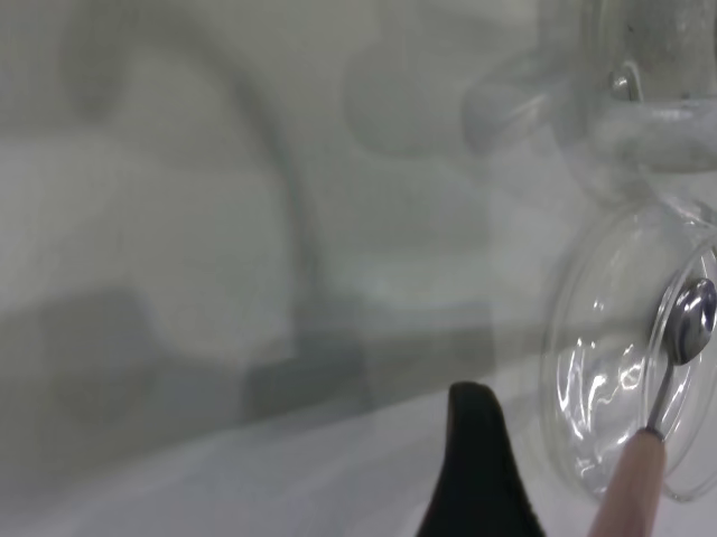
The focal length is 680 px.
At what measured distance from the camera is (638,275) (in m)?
0.206

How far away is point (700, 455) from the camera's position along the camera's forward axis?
25.7cm

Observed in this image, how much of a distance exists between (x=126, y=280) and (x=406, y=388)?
0.222 ft

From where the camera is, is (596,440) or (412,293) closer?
(412,293)

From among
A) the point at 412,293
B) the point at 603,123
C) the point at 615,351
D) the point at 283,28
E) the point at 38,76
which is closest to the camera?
the point at 38,76

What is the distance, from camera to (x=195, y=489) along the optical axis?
11.9 centimetres

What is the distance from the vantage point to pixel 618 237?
19.7 centimetres

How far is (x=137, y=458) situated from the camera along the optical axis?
11.2cm

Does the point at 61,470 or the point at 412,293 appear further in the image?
the point at 412,293

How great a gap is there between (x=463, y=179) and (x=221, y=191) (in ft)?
0.197

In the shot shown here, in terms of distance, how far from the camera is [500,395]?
0.172 m

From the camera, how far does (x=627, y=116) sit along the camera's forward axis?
0.610 ft

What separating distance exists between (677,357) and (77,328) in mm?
193

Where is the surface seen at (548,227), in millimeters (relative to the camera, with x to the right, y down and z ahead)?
(46, -12, 175)

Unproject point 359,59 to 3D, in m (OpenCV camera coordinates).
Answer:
(-0.001, -0.041, 0.129)

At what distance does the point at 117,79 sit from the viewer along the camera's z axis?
0.101 metres

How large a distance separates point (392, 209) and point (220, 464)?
2.34 inches

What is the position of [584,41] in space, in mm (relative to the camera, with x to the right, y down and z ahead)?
(54, -58, 171)

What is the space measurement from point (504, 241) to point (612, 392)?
0.071 m

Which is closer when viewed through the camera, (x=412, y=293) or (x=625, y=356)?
(x=412, y=293)

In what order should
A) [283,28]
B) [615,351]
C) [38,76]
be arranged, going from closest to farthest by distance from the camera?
[38,76]
[283,28]
[615,351]

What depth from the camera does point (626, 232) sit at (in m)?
0.199

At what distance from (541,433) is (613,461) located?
42 mm
